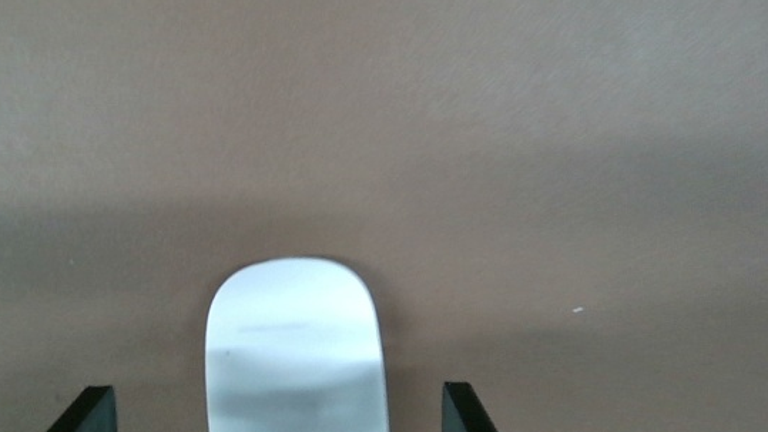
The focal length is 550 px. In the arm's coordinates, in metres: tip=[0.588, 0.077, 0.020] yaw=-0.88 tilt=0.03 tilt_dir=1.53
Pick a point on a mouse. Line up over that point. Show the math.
Mouse: pixel (298, 379)
Where the gripper would land: (285, 373)
Error right in the image ≈ 0.004 m
Error up in the image ≈ -0.002 m
Image right, in the arm's axes = (cos(yaw), sin(yaw)) = (cos(-0.88), sin(-0.88)) = (0.637, -0.771)
Image up, in the arm's axes = (-sin(yaw), cos(yaw)) = (0.771, 0.637)
Move = error right × image right + error up × image up = 0.004 × (0.637, -0.771) + (-0.002) × (0.771, 0.637) = (0.001, -0.004) m
Goal = tip + move = (0.588, 0.077) + (0.001, -0.004) = (0.589, 0.073) m
Distance to move = √(0.001² + (-0.004)²) = 0.004 m
Lined up to begin with (within 0.02 m)? 0.004 < 0.02, so yes
